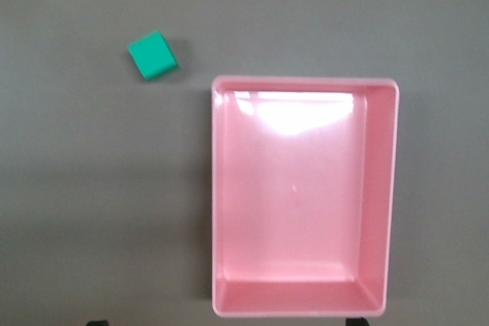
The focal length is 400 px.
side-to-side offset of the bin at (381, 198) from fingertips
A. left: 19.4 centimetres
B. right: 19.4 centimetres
B
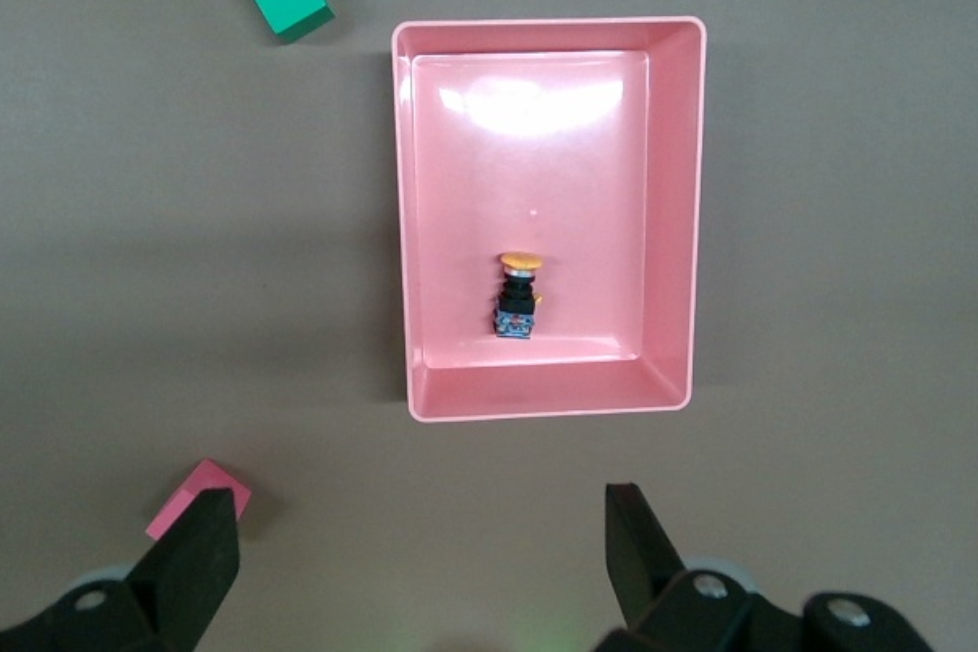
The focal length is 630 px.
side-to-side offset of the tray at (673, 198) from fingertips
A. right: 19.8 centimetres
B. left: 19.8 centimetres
A
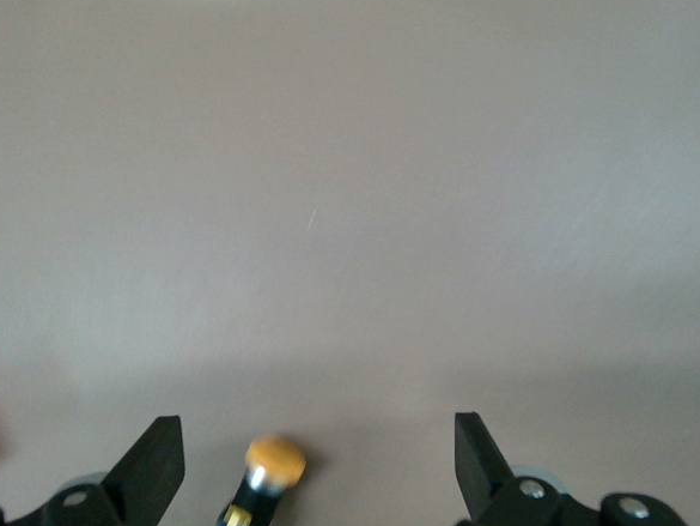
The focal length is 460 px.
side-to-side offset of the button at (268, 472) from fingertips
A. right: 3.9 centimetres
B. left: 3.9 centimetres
B
